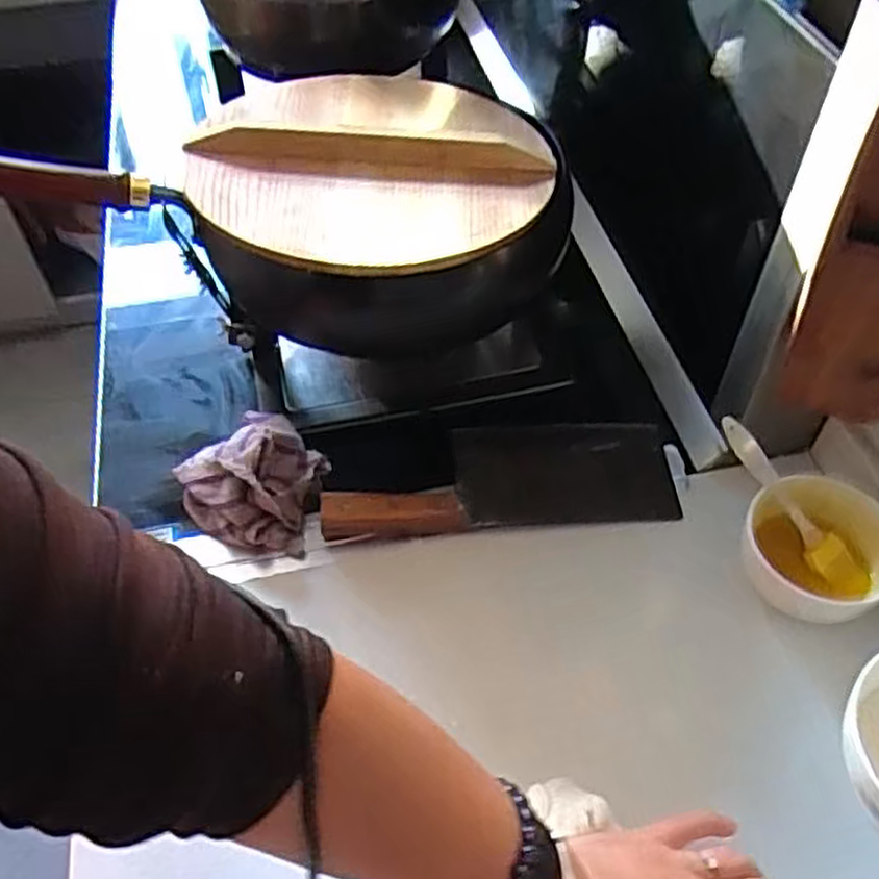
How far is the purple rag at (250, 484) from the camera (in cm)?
65.2
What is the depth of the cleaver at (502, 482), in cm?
66.2
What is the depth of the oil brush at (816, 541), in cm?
60.1
